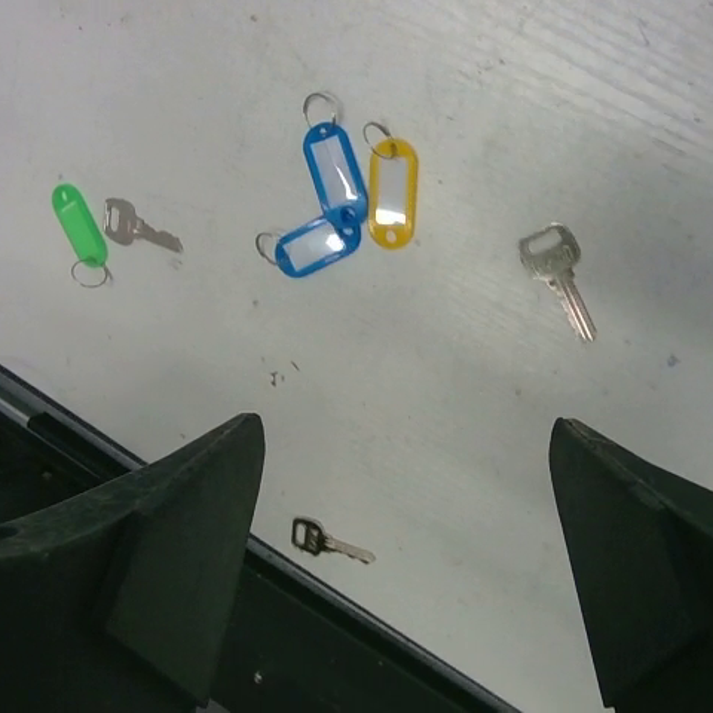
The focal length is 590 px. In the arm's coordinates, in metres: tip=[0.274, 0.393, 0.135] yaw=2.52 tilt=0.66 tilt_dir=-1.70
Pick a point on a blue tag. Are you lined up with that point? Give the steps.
Blue tag: pixel (312, 245)
Spot straight below the gripper: (507, 316)
Offset right in the image ≈ -0.096 m
Offset up in the image ≈ 0.028 m
Image right, in the arm's axes = (cos(yaw), sin(yaw)) = (cos(2.52), sin(2.52)) = (-0.813, 0.582)
Image up, in the arm's axes = (-sin(yaw), cos(yaw)) = (-0.582, -0.813)
Move = offset right × image right + offset up × image up = -0.096 × (-0.813, 0.582) + 0.028 × (-0.582, -0.813) = (0.062, -0.079) m
New position = tip + move = (0.274, 0.393) + (0.062, -0.079) = (0.336, 0.314) m
Distance to move = √(0.062² + (-0.079)²) = 0.100 m
Lined up (within 0.02 m)? 0.100 ≥ 0.02, so no
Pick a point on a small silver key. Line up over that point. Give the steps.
Small silver key: pixel (309, 535)
Spot straight below the gripper: (507, 316)
Offset right in the image ≈ -0.111 m
Offset up in the image ≈ -0.142 m
Image right, in the arm's axes = (cos(yaw), sin(yaw)) = (cos(2.52), sin(2.52)) = (-0.813, 0.582)
Image up, in the arm's axes = (-sin(yaw), cos(yaw)) = (-0.582, -0.813)
Move = offset right × image right + offset up × image up = -0.111 × (-0.813, 0.582) + (-0.142) × (-0.582, -0.813) = (0.173, 0.051) m
New position = tip + move = (0.274, 0.393) + (0.173, 0.051) = (0.447, 0.444) m
Distance to move = √(0.173² + 0.051²) = 0.180 m
Lined up to begin with (within 0.02 m)? 0.180 ≥ 0.02, so no
